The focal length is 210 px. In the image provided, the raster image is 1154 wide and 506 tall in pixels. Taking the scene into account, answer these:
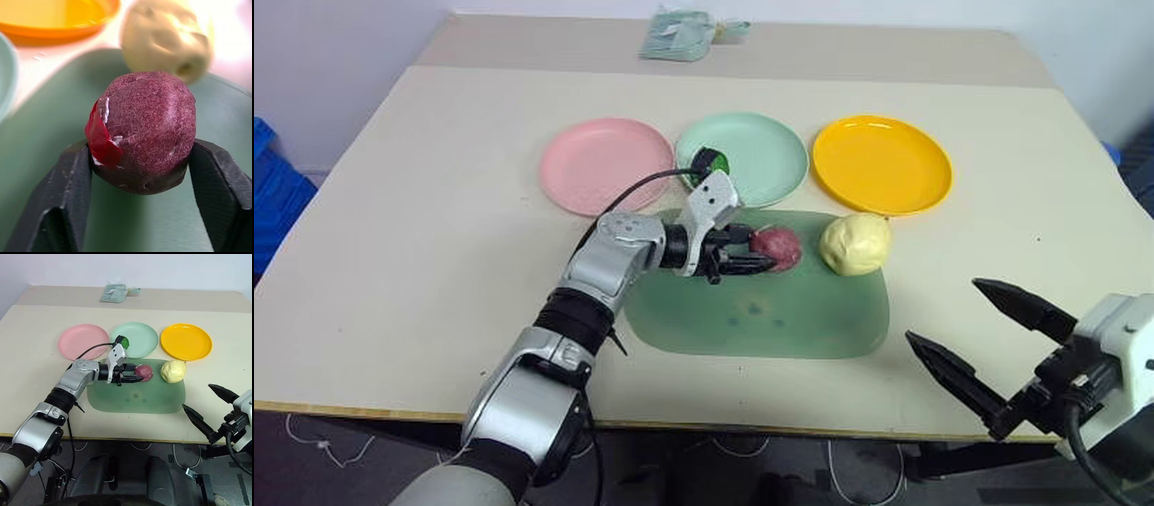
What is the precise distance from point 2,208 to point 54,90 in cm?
9.2

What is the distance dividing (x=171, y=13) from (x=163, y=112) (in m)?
0.087

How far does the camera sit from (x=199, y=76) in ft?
0.535

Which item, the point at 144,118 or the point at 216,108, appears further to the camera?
the point at 216,108

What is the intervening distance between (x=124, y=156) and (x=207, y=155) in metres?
0.032

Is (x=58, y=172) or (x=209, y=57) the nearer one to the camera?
(x=58, y=172)

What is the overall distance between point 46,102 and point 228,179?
12.7cm

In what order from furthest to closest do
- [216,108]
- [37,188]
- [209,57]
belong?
[216,108]
[209,57]
[37,188]

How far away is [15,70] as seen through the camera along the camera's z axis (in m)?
0.145

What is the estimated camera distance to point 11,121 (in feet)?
0.433

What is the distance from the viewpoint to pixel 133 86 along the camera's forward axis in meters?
0.095

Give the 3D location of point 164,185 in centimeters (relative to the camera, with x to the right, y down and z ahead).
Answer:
(1.7, 2.6, 9.1)

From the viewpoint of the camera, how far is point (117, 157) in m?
0.082

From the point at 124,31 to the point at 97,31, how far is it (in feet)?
0.303

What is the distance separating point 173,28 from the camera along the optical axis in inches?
5.35

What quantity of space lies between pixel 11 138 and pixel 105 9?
215mm

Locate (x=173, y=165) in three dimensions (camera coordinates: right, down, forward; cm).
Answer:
(2.0, 1.6, 8.6)

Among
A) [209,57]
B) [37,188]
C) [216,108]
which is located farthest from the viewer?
[216,108]

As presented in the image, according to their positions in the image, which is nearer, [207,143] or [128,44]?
[207,143]

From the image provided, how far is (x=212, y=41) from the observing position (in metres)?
0.145

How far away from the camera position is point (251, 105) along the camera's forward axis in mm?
199

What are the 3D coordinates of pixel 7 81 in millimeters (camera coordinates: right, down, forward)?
(-85, -32, 145)

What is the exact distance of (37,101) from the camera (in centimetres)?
14.9
